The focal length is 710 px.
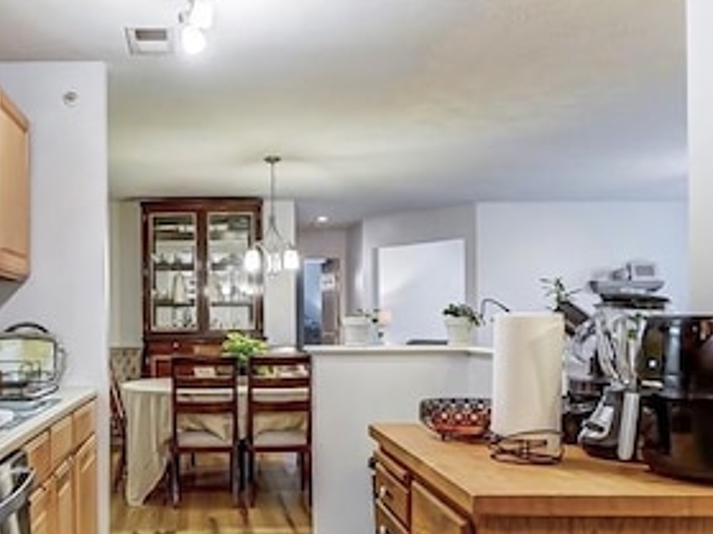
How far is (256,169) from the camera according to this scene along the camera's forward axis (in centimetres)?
555

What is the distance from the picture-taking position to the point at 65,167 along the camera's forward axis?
315 centimetres

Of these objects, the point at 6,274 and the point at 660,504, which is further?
the point at 6,274

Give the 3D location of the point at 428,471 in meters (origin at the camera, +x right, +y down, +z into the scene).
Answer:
(0.14, 0.44, 1.55)

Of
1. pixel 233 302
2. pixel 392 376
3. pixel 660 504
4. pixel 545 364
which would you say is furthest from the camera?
pixel 233 302

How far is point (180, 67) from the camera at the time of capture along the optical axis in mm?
3287

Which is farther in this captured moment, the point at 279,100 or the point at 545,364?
the point at 279,100

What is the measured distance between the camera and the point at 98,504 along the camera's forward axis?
294 cm

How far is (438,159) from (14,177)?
11.4 feet

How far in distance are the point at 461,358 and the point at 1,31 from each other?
7.97 feet

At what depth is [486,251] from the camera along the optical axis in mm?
7632

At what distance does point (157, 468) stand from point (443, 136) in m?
2.84

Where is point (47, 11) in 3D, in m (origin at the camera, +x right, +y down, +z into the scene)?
(-1.16, -0.96, 2.59)

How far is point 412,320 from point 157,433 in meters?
4.43

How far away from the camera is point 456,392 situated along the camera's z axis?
3391 mm

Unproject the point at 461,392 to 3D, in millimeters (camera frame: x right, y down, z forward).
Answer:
(447, 584, 3380)

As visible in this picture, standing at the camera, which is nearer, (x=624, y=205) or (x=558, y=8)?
(x=558, y=8)

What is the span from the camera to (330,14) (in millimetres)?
2828

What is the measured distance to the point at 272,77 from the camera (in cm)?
352

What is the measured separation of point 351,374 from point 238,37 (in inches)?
60.9

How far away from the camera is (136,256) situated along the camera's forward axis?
6.58m

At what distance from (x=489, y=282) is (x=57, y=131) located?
5211 mm

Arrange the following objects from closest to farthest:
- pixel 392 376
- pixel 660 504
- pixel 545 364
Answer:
pixel 660 504
pixel 545 364
pixel 392 376
